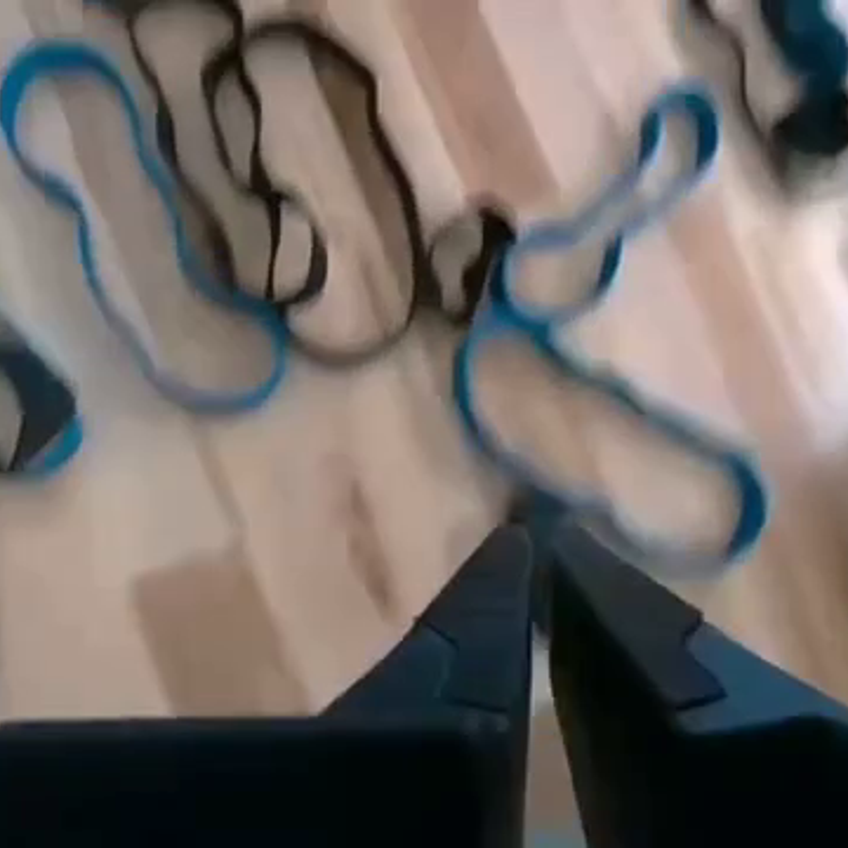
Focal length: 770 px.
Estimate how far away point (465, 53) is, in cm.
34.3
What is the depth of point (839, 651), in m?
0.339
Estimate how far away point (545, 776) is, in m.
0.289
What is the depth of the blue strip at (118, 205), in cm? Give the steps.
Physical size ≈ 15.6 cm
Edge pixels: (19, 52), (250, 408)
Size in pixels = sqrt((250 - 19)^2 + (408 - 52)^2) = 424 px
Distance from the camera = focal length * physical size / size in pixels = 770 * 15.6 / 424 = 28.3 cm
